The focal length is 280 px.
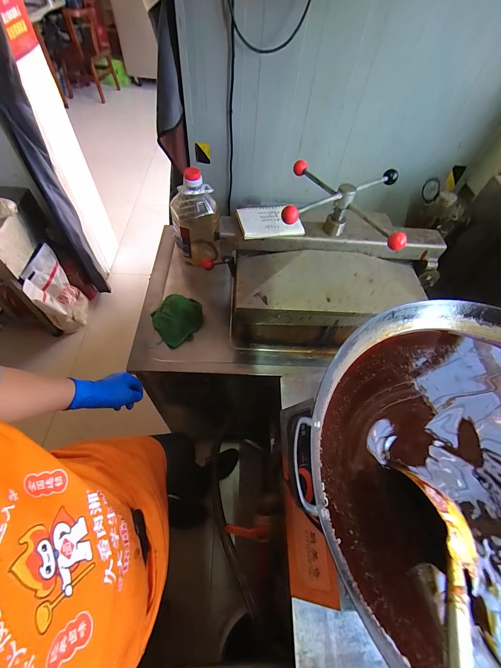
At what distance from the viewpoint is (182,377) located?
718mm

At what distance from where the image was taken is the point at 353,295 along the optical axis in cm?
64.0

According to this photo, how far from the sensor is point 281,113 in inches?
32.53

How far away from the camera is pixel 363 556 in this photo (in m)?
0.276

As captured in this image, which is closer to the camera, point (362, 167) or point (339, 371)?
point (339, 371)

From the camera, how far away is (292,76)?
697mm

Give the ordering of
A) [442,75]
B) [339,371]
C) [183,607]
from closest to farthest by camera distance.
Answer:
[339,371] < [442,75] < [183,607]

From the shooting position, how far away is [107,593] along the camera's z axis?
0.867ft

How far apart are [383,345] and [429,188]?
683mm

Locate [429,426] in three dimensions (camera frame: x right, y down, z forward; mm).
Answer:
(236, 122, 370)

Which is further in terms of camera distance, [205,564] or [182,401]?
[205,564]

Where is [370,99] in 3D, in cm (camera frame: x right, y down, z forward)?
(32.9, -64.2, 76.8)

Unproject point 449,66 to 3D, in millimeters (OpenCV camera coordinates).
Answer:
(486, -651, 684)

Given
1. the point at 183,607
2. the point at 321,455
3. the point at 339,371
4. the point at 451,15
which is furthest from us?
the point at 183,607

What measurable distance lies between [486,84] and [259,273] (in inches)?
29.41

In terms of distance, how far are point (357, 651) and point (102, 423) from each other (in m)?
0.705

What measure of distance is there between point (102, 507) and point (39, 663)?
0.127 meters

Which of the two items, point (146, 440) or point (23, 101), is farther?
point (23, 101)

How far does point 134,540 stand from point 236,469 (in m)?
1.033

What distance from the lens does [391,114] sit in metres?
0.793

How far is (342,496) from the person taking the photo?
30.6cm

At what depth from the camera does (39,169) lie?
4.564ft

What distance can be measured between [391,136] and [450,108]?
5.72 inches
